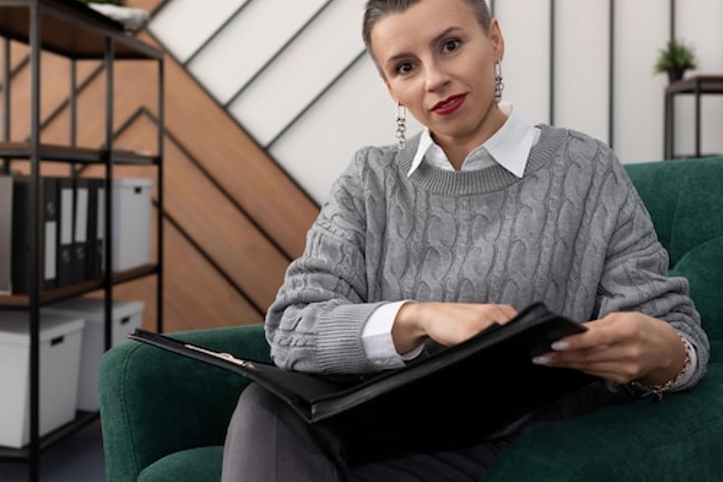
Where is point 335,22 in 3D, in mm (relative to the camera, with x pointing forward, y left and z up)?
(3246, 104, 871)

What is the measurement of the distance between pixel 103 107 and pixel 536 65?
174cm

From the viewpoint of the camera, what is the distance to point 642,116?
3.17 metres

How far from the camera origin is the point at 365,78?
3.25 metres

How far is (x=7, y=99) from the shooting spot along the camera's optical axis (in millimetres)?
2677

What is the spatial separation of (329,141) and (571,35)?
1.03m

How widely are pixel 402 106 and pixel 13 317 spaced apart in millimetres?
1592

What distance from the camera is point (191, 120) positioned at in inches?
130

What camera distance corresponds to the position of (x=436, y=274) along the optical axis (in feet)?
3.71

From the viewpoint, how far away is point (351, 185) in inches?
47.2

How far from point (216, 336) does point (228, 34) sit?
2.19m

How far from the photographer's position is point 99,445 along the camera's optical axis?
8.17 feet

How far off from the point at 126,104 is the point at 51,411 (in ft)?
4.81

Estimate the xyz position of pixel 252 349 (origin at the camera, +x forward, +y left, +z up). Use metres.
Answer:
(1.37, 0.18, -0.18)

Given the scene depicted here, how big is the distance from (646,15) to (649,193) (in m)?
1.99

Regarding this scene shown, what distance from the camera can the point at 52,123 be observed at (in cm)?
336

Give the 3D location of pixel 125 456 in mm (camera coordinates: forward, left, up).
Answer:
(1225, 348, -318)

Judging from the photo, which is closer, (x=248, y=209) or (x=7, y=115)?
(x=7, y=115)

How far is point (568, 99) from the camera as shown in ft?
10.5

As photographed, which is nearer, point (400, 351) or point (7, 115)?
point (400, 351)

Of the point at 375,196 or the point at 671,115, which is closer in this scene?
the point at 375,196

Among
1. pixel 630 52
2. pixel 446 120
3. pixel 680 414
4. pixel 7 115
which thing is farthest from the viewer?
pixel 630 52

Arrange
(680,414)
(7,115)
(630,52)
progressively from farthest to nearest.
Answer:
(630,52)
(7,115)
(680,414)
